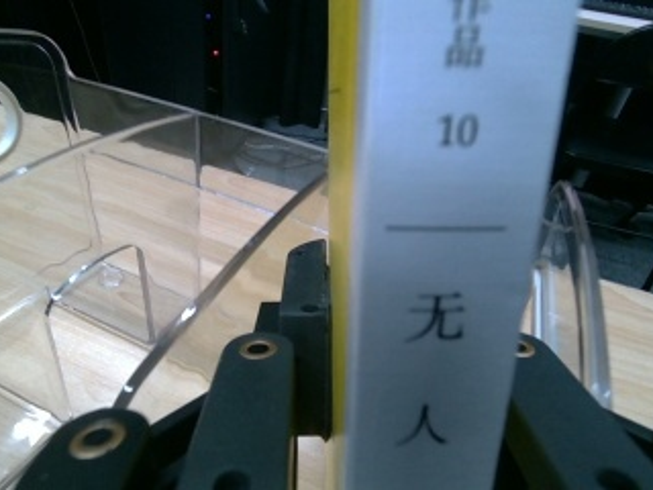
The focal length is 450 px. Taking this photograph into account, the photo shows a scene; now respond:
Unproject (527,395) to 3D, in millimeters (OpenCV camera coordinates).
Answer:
(28, 21, 63)

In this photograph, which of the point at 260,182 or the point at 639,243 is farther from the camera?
the point at 639,243

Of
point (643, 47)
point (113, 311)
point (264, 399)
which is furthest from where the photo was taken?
point (643, 47)

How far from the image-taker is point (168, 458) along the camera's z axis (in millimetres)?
64

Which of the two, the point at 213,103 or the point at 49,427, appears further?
the point at 213,103

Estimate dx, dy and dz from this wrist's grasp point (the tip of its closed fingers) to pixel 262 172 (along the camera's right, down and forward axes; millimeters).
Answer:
(-39, -42, 103)

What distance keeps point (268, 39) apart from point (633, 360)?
5.795 feet

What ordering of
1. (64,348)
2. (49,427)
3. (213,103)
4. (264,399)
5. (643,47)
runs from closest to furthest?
(264,399), (49,427), (64,348), (643,47), (213,103)

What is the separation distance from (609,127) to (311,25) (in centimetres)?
124.9

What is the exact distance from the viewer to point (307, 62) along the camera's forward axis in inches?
79.82

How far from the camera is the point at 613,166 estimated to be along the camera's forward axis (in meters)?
1.301

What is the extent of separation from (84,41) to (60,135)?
134.6cm

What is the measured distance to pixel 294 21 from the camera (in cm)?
189.9

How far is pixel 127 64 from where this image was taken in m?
1.419

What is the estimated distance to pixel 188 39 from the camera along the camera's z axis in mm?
1412

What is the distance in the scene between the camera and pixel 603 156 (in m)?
1.321

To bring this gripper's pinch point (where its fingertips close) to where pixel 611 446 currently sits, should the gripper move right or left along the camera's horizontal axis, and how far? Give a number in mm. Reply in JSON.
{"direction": "right", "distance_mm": 26}

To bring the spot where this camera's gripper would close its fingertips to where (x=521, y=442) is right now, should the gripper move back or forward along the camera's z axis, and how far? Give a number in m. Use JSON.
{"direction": "back", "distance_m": 0.055}

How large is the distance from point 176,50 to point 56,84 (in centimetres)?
138.0

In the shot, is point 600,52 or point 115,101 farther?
point 600,52

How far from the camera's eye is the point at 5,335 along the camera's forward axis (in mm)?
240

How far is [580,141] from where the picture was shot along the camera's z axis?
138.9 centimetres

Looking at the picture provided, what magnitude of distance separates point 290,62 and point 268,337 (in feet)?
6.941

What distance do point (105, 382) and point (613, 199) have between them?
6.801ft

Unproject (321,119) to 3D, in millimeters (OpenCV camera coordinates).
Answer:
(-26, -625, 2211)

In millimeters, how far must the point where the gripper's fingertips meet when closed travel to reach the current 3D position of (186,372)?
161

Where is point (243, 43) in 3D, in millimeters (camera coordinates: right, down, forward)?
(-289, -703, 1544)
